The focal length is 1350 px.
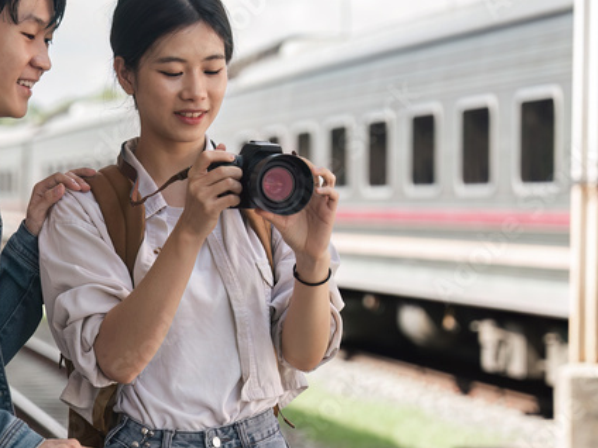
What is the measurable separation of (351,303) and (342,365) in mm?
1118

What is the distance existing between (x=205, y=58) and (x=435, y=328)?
11.1 meters

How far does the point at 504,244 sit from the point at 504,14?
1867 mm

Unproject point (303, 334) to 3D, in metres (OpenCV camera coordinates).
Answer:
(0.01, 0.17, 2.13)

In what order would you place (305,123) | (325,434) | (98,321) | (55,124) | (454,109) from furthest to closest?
1. (55,124)
2. (305,123)
3. (454,109)
4. (325,434)
5. (98,321)

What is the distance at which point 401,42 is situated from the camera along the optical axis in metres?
12.6

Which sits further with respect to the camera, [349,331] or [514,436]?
[349,331]

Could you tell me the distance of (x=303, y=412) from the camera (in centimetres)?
1097

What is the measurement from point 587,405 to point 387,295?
20.1ft

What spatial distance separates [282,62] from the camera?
15312mm

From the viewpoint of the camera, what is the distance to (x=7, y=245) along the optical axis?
2222mm

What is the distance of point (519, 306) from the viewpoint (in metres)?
11.0

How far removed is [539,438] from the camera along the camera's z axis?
993cm

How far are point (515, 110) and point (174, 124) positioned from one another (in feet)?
30.0

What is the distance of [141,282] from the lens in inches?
78.4

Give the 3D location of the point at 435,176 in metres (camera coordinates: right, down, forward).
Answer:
(1.21, -0.42, 12.25)

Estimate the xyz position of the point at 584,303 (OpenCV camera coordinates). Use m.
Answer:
(1.68, 0.47, 8.18)

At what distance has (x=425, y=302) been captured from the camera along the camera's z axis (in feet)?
43.5

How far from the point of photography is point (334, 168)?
559 inches

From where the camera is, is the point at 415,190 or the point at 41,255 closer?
the point at 41,255

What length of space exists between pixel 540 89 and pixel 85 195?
890 centimetres

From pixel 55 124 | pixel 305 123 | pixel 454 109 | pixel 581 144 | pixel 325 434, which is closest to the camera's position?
pixel 581 144

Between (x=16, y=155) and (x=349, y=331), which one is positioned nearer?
(x=349, y=331)
